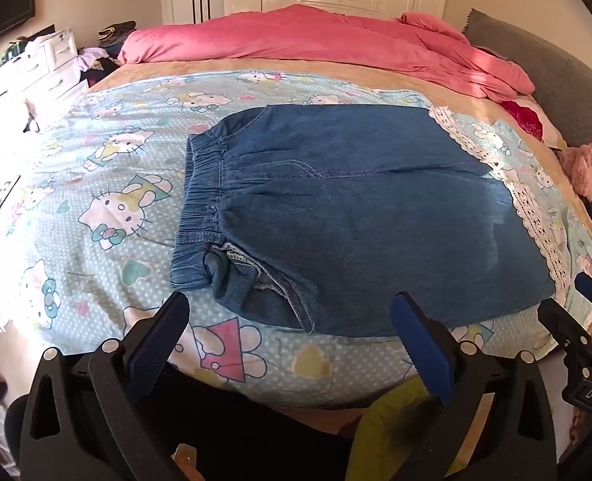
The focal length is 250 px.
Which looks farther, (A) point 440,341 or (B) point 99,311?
(B) point 99,311

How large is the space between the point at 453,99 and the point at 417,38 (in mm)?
477

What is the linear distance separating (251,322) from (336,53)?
78.4 centimetres

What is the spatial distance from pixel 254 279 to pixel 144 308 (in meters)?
0.099

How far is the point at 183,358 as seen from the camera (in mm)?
158

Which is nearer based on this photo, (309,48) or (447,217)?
(447,217)

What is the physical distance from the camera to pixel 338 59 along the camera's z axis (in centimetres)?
61.3

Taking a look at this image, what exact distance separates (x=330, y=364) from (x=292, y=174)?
0.187 m

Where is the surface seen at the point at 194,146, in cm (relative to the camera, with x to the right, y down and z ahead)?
(-12.5, -11.6, 27.2)

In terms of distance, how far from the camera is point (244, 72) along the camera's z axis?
47.9 cm

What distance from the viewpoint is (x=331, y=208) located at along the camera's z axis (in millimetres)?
232

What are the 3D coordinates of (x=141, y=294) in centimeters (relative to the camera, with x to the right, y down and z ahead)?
(-13.0, 4.8, 17.6)

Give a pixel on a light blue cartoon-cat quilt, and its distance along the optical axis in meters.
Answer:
(100, 212), 0.216 meters

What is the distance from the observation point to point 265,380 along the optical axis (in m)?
0.163

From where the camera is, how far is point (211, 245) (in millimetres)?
186

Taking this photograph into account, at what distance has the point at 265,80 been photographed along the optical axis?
46.2 centimetres

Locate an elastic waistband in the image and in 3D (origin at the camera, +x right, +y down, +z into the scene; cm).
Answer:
(198, 209), at (-8.8, -2.8, 20.9)

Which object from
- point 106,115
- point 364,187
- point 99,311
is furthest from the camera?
point 106,115

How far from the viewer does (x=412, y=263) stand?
208 mm
